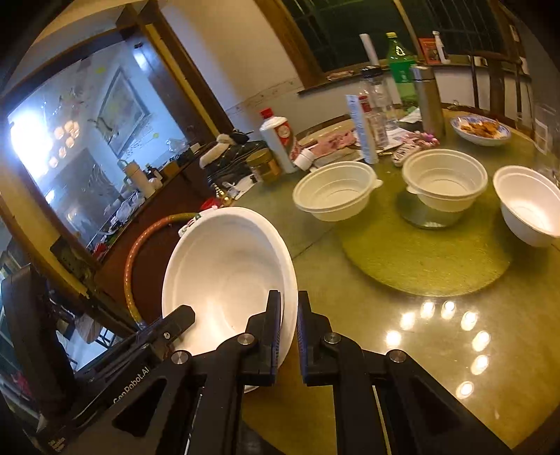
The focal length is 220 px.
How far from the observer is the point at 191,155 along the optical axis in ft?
4.42

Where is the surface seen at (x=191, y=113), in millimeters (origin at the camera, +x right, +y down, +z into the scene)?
(-742, -1000, 1364)

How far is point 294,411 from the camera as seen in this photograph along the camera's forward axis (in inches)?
7.78

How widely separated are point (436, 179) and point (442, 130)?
228mm

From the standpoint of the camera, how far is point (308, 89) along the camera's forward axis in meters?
1.37

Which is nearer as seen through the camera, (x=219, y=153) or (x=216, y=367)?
(x=216, y=367)

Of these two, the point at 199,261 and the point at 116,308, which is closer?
the point at 199,261

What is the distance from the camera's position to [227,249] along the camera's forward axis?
174 millimetres

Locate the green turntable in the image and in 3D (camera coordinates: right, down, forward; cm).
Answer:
(420, 258), at (17.8, 2.4, 24.5)

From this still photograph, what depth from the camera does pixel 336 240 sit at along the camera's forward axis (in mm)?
364

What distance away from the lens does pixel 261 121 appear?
1.75 m

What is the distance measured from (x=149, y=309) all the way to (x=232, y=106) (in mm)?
1818

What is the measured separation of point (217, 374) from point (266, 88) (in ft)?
6.40

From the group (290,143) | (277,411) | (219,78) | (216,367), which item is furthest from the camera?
(219,78)

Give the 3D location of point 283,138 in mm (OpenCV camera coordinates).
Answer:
(-6, -258, 500)

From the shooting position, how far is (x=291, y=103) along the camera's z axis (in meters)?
1.52

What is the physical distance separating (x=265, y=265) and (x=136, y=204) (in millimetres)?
1303

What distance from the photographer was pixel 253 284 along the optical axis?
0.17 metres
